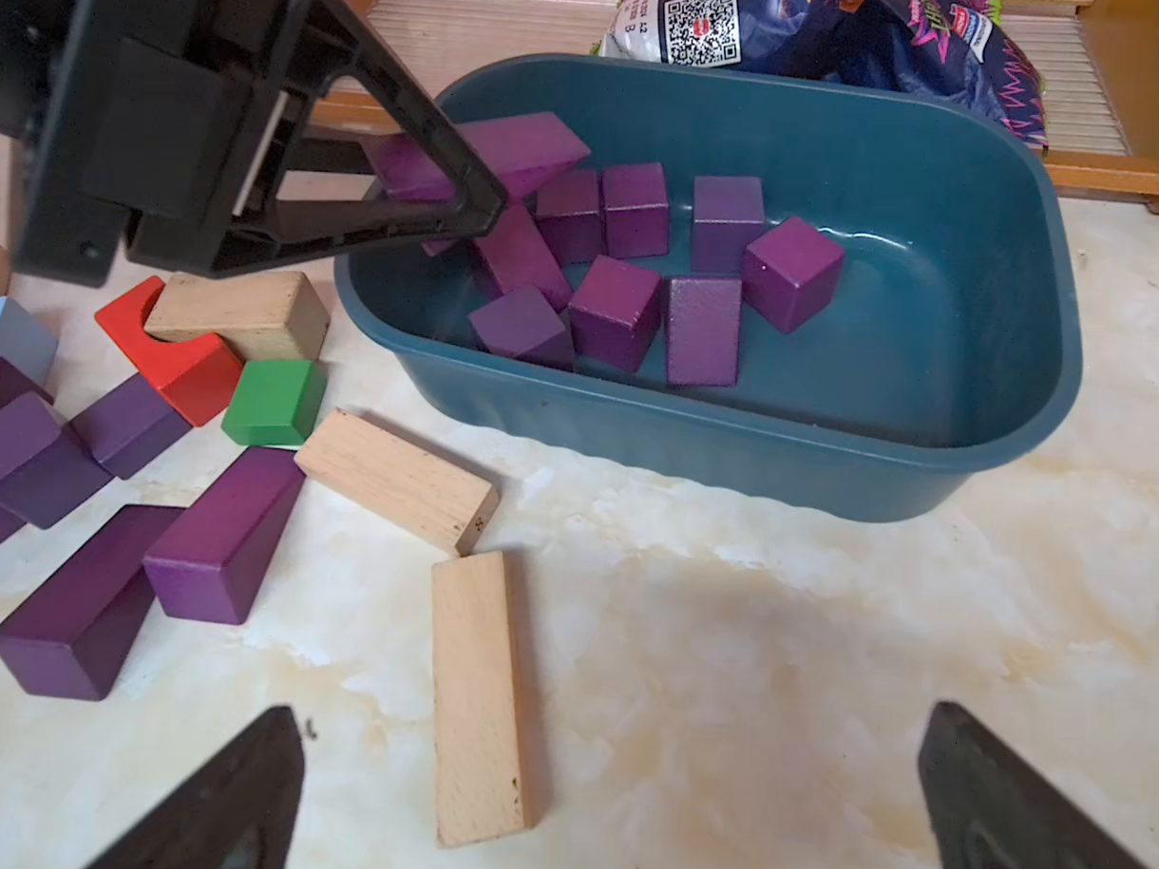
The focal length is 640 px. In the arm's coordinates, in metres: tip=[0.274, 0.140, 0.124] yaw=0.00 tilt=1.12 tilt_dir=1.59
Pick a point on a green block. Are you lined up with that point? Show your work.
Green block: pixel (274, 406)
Going straight down, the gripper lands at: (628, 823)
Gap right in the picture ≈ -0.139 m
Gap up in the picture ≈ 0.129 m
Picture right, in the arm's axes = (cos(yaw), sin(yaw)) = (cos(0.00), sin(0.00)) = (1.000, 0.000)
Picture up, in the arm's axes = (-sin(yaw), cos(yaw)) = (0.000, 1.000)
Move = gap right * picture right + gap up * picture up = -0.139 * (1.000, 0.000) + 0.129 * (0.000, 1.000) = (-0.139, 0.129) m
Goal = tip + move = (0.274, 0.140) + (-0.139, 0.129) = (0.135, 0.269) m
Length of the move = sqrt((-0.139)^2 + 0.129^2) = 0.190 m
Lined up (within 0.02 m)? 0.190 >= 0.02, so no
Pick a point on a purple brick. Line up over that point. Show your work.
Purple brick: pixel (65, 639)
Going straight down, the gripper lands at: (628, 823)
Gap right in the picture ≈ -0.174 m
Gap up in the picture ≈ 0.042 m
Picture right, in the arm's axes = (cos(yaw), sin(yaw)) = (cos(0.00), sin(0.00)) = (1.000, 0.000)
Picture up, in the arm's axes = (-sin(yaw), cos(yaw)) = (0.000, 1.000)
Move = gap right * picture right + gap up * picture up = -0.174 * (1.000, 0.000) + 0.042 * (0.000, 1.000) = (-0.174, 0.042) m
Goal = tip + move = (0.274, 0.140) + (-0.174, 0.042) = (0.100, 0.182) m
Length of the move = sqrt((-0.174)^2 + 0.042^2) = 0.179 m
Lined up before the move (within 0.02 m)? 0.179 >= 0.02, so no
